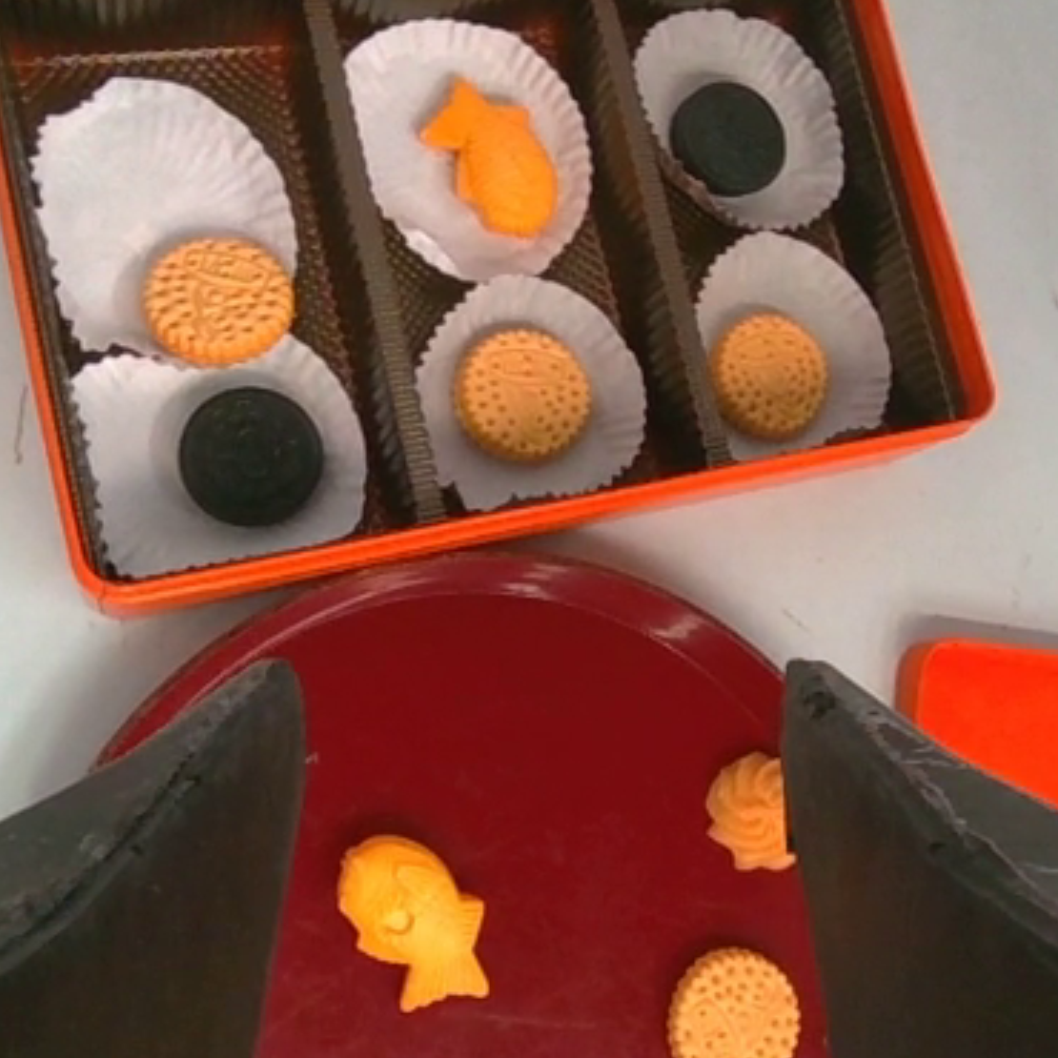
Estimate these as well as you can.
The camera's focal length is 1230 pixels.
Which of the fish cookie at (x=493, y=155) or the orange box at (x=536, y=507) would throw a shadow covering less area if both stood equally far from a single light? The fish cookie.
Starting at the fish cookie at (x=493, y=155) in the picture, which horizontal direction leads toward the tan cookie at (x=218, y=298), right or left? Left.
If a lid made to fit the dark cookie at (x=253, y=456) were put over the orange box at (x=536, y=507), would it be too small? Yes.
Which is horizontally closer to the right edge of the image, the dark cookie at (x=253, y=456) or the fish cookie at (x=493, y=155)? The fish cookie.
